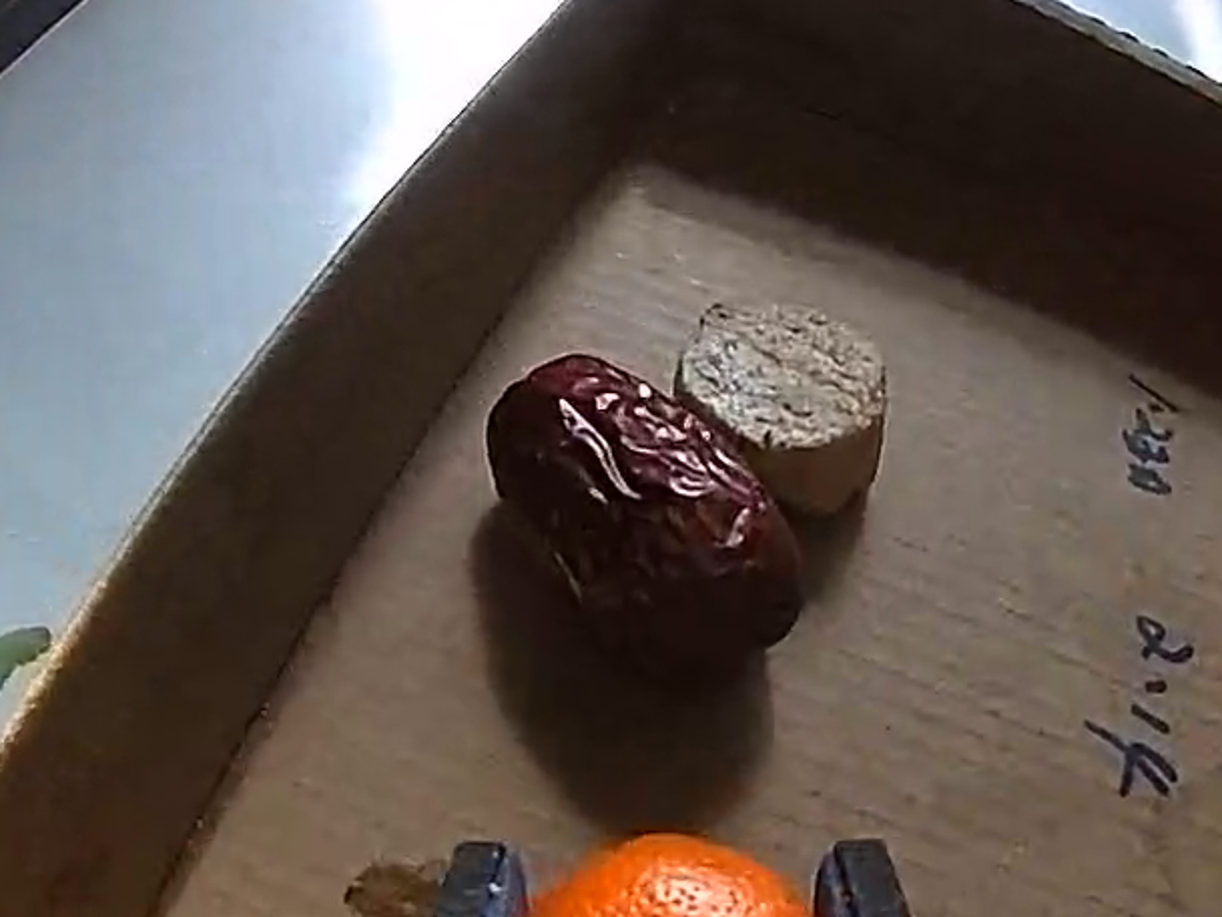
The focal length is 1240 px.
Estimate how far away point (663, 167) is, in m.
0.20
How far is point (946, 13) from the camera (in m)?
0.19
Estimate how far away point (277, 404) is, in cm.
12.7
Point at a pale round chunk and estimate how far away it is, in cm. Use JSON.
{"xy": [795, 384], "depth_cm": 15.4}
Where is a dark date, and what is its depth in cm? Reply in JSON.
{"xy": [673, 554], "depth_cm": 13.7}
